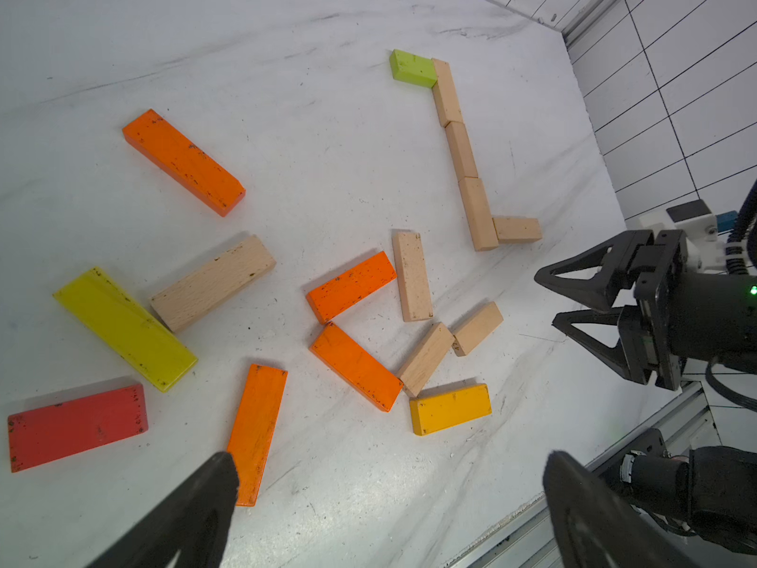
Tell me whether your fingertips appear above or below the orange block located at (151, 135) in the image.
Below
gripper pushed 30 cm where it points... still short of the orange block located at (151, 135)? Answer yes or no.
No
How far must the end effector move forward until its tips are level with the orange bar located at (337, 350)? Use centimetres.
16.2
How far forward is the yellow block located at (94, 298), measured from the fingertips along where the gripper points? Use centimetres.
12.2
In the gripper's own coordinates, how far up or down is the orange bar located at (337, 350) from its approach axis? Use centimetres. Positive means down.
8.5
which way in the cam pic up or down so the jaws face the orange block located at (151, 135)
up
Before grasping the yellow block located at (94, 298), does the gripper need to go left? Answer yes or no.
Yes
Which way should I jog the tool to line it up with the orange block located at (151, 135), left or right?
left
